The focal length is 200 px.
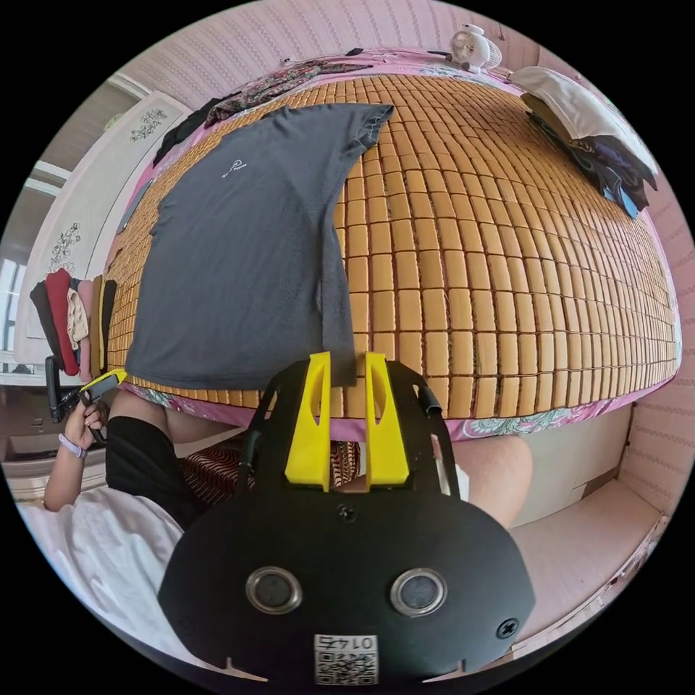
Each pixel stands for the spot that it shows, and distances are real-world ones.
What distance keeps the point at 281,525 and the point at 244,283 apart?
0.20m

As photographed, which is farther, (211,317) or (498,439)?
(211,317)

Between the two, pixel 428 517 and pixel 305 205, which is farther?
pixel 305 205

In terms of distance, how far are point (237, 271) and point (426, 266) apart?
177 millimetres

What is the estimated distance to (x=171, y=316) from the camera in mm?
200

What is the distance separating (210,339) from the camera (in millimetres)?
181

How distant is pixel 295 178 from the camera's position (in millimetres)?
172

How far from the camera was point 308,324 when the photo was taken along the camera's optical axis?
15.8 centimetres

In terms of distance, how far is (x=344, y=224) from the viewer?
6.28 inches

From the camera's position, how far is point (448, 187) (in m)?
0.14

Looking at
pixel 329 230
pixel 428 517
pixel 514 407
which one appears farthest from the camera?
pixel 329 230

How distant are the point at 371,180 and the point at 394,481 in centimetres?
23.3

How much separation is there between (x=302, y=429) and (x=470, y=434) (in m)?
0.15

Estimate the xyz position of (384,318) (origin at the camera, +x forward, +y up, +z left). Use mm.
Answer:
(147, 27, -26)

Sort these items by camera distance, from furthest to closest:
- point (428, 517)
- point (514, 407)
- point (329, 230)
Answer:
point (329, 230) > point (514, 407) > point (428, 517)

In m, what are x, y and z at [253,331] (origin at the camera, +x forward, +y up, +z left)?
(0.169, 0.021, 0.086)

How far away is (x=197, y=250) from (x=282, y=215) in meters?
0.13

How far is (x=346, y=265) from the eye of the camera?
0.16 meters

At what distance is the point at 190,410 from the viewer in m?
0.22

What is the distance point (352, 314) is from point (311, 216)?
10.5 centimetres

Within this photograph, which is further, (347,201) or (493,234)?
(347,201)

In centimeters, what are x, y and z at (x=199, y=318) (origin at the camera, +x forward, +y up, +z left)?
(18.6, 4.0, 16.5)

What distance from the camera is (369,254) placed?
153 mm
